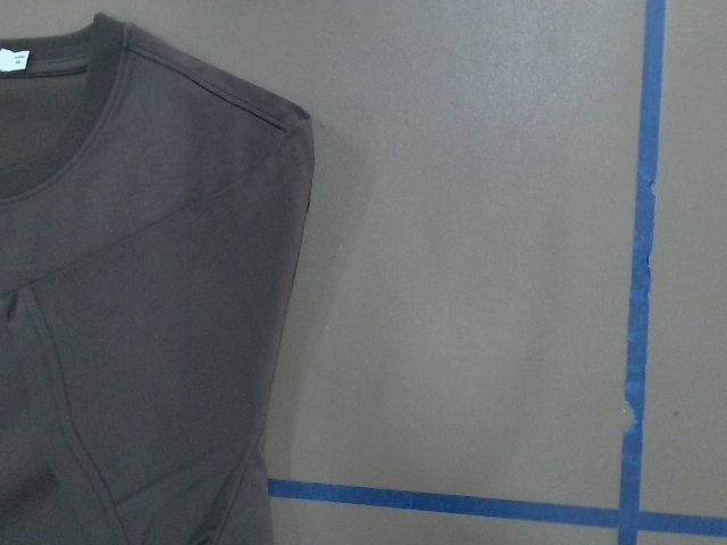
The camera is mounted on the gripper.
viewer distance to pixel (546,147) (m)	0.28
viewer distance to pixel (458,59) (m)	0.29
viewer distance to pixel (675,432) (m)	0.27
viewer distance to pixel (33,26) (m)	0.31
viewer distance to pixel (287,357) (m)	0.29
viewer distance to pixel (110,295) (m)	0.30
